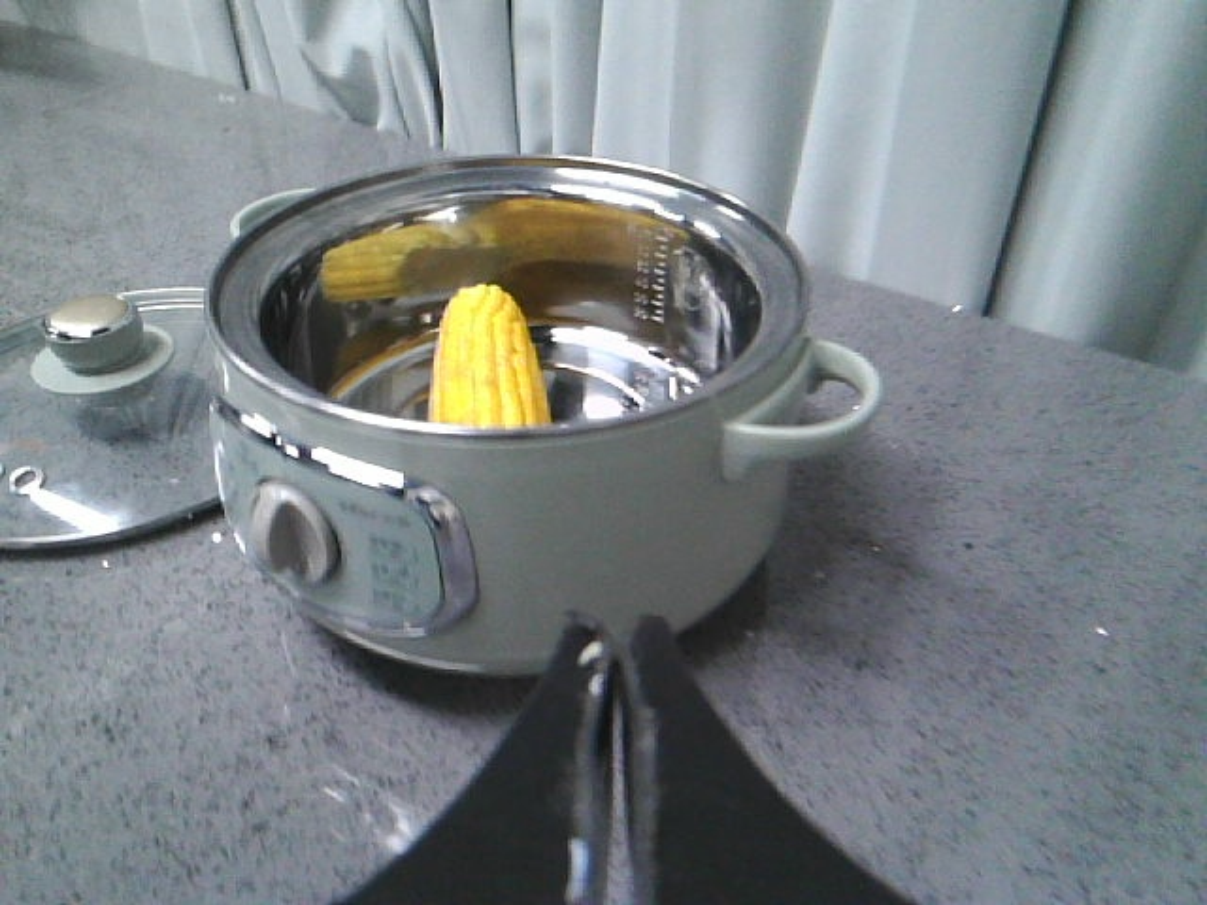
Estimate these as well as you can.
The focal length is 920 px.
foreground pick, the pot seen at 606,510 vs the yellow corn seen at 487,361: the pot
